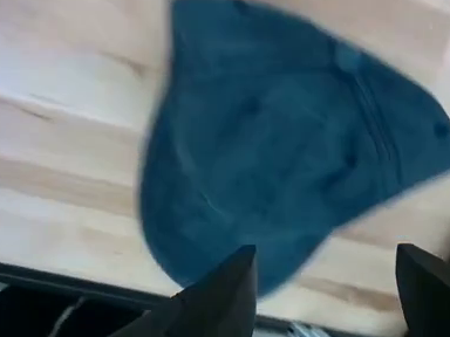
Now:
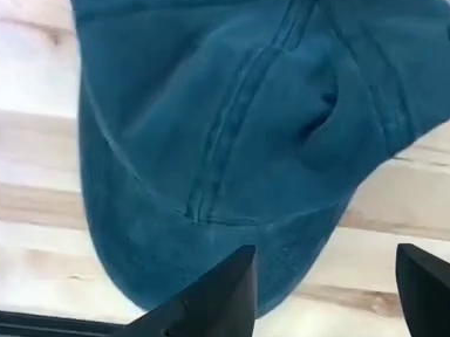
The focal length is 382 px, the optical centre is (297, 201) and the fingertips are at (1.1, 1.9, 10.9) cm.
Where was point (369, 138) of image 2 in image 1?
[374, 189]
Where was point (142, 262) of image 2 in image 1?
[189, 251]
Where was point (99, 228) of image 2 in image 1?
[152, 220]
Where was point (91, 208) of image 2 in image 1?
[147, 203]
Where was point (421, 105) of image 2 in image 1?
[411, 172]
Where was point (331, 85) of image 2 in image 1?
[351, 150]
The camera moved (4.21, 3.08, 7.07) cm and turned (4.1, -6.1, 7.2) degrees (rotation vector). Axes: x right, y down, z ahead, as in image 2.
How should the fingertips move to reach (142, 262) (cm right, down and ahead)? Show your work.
Match in image 1: (189, 251)
Lens distortion: small
Without the rotation = (189, 251) rotated by (-4.1, 6.1, -7.2) degrees = (239, 288)
Parallax in x = 239 - 142 = 97 px
Pixels from centre = 239 - 297 = -58 px
Depth = (focal length × move right - pixels from centre × move ahead) / parallax = (382 × 4.21 - (-58) × 7.07) / 97 = (1608.22 - (-410.06)) / 97 = 2018.28 / 97 = 20.8 cm
Right of the camera = (x - centre x) × depth / focal length = (142 - 297) × 20.8 / 382 = -8.4 cm
Down from the camera = (y - centre y) × depth / focal length = (262 - 201) × 20.8 / 382 = 3.3 cm
Offset = (right, down, depth) - fingertips = (-8.4, 3.3, 20.8) - (1.1, 1.9, 10.9) = (-9.5, 1.4, 9.9) cm
Would closing now pinch that exact spot? no
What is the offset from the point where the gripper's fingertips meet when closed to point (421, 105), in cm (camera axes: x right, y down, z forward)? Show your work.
Match in image 1: (411, 172)
Lens distortion: small
Without the rotation = (411, 172) rotated by (-4.1, 6.1, -7.2) degrees = (453, 182)
Parallax in y = 182 - 105 = 77 px
Pixels from centre = 182 - 201 = -19 px
Depth = (focal length × move down - pixels from centre × move ahead) / parallax = (382 × 3.08 - (-19) × 7.07) / 77 = (1176.56 - (-134.33)) / 77 = 1310.89 / 77 = 17.0 cm
Right of the camera = (x - centre x) × depth / focal length = (421 - 297) × 17.0 / 382 = 5.5 cm
Down from the camera = (y - centre y) × depth / focal length = (105 - 201) × 17.0 / 382 = -4.3 cm
Offset = (right, down, depth) - fingertips = (5.5, -4.3, 17.0) - (1.1, 1.9, 10.9) = (4.4, -6.2, 6.1) cm
Would closing now pinch that exact spot? no
